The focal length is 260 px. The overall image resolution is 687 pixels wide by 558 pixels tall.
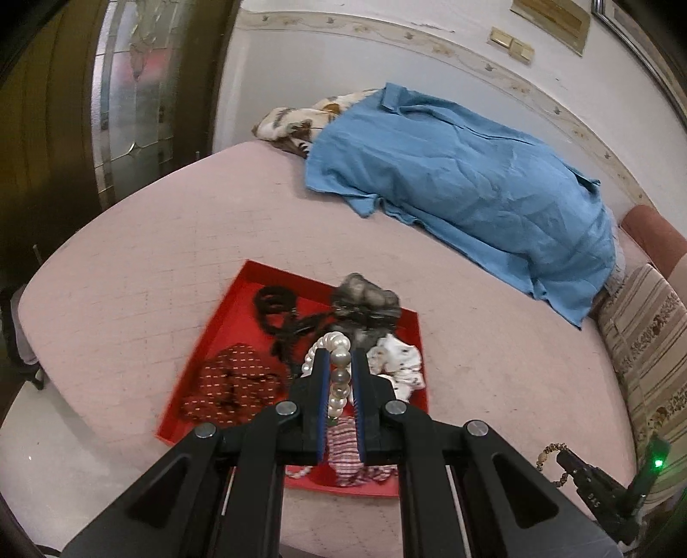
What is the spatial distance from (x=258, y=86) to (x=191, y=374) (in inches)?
44.77

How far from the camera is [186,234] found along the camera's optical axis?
369 mm

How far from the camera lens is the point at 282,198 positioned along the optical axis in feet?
1.73

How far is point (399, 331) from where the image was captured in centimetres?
35.3

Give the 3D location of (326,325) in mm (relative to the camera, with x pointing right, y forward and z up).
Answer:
(-16, 285, -41)

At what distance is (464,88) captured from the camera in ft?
2.11

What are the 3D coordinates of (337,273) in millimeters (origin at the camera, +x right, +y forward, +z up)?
(-5, 405, 22)

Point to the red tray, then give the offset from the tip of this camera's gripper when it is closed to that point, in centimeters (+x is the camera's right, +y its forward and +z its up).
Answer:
[223,317], offset (-13.0, 14.3, 0.1)

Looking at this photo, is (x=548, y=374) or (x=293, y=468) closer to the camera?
(x=293, y=468)

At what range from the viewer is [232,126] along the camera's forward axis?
96.1 centimetres

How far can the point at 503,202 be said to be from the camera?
1.783ft

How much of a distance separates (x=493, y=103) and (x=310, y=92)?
0.68 m

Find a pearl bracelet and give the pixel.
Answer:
[339, 369]

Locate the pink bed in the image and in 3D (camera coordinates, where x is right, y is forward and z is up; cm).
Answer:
(129,266), at (-30.5, 28.9, 3.1)

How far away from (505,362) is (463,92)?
2.826 ft

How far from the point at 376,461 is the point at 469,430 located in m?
0.03

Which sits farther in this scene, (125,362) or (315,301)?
(315,301)

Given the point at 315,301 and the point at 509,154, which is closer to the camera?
the point at 315,301

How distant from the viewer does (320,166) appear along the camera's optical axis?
59.9 centimetres

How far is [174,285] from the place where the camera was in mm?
292

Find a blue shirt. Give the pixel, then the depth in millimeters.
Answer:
(464,180), 562 millimeters
